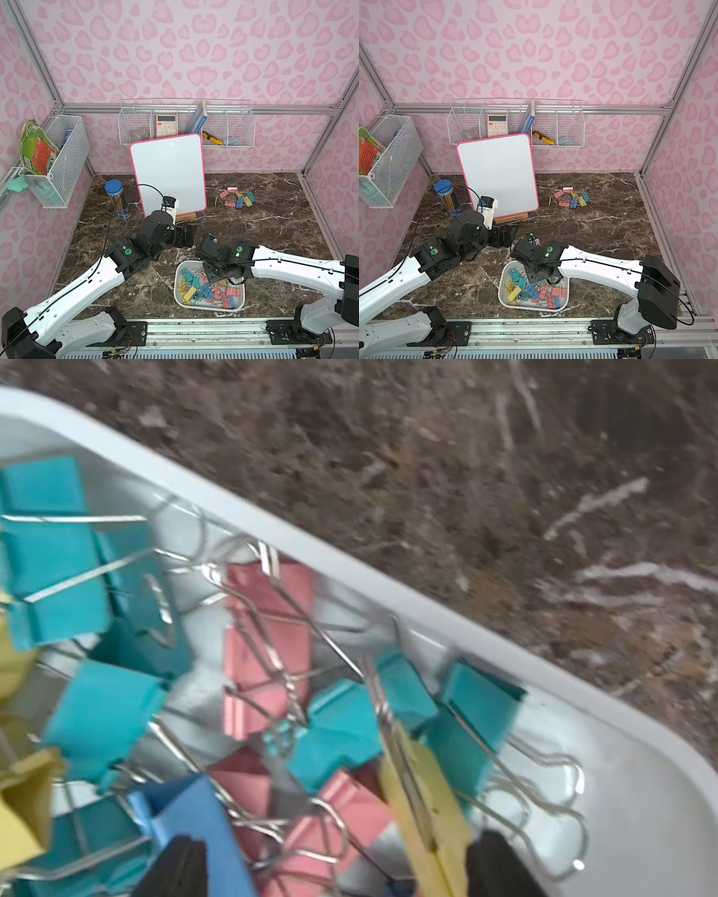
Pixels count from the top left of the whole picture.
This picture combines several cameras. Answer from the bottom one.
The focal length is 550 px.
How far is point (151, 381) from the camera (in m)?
0.185
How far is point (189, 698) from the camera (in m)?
0.191
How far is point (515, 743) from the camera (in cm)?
19.3
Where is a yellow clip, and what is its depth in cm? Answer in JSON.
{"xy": [424, 826], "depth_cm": 15.3}
